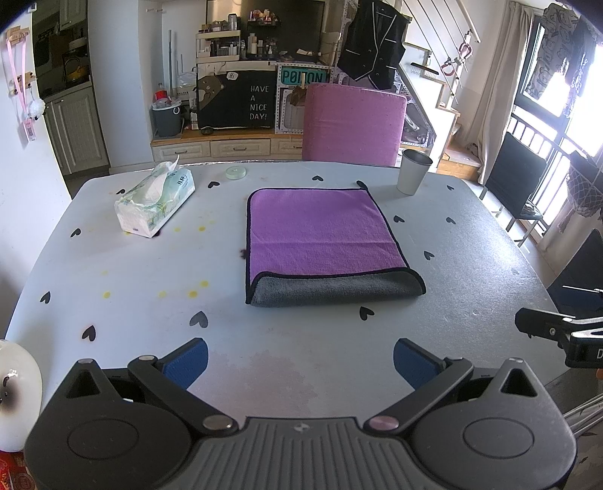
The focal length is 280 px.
I want the depth gap: how far behind the tissue pack at (155, 204) is the small round green lid at (236, 172) in mm? Answer in JSON.
Answer:
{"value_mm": 171}
Where along the depth axis is the surface at (252, 312), counting from the camera in mm? Answer in JSON.
Answer:
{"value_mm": 409}
i need the depth for the surface at (138, 68)
Answer in mm. Answer in JSON.
Answer:
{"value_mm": 1338}
Need the farther of the purple towel at (319, 233) and the metal cup at (412, 170) from the camera. Answer in JSON.
Answer:
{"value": "metal cup"}
Please tell me the depth of the purple chair at (353, 125) as seen from the camera. Answer in mm. Answer in JSON.
Answer:
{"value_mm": 1757}
For this image, is the camera closer to the surface at (113, 212) or not, when compared with the surface at (449, 127)? Answer in JSON.
Answer:
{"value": true}
Distance between the purple towel at (319, 233) and the metal cup at (412, 170) please
Answer in mm. Answer in JSON.
Answer:
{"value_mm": 307}
Is the surface at (189, 92) more in the foreground than the pale table at (470, 264)? Answer in JSON.
Answer:
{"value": false}
